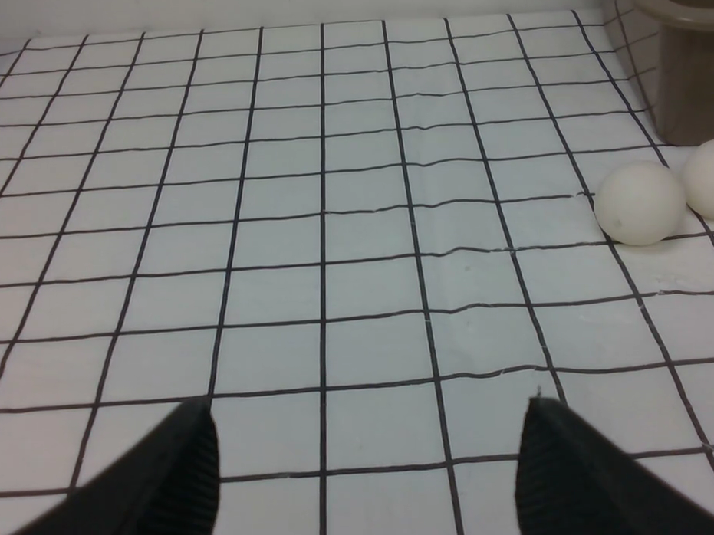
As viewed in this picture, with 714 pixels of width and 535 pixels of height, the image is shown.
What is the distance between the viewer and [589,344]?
288 mm

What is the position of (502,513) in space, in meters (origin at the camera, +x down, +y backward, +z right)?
(0.083, -0.234, 0.049)

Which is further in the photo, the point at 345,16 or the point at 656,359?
the point at 345,16

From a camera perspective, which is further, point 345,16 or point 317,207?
point 345,16

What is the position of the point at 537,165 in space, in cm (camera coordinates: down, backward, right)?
(-5.6, -38.0, 9.9)

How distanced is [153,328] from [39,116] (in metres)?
0.212

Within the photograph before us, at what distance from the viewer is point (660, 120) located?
0.379 meters

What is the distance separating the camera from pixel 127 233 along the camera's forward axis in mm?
348

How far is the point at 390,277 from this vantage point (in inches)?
12.62

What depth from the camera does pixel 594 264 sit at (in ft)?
1.057

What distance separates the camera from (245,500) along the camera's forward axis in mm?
241

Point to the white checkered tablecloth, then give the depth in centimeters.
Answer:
(323, 297), 31.4 centimeters

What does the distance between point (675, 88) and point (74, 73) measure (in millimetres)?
376

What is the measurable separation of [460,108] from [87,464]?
0.961ft

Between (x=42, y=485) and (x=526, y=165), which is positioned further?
(x=526, y=165)

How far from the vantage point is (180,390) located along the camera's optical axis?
0.277 metres

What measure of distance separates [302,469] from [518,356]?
9.9 cm

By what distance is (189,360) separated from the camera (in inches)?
11.33
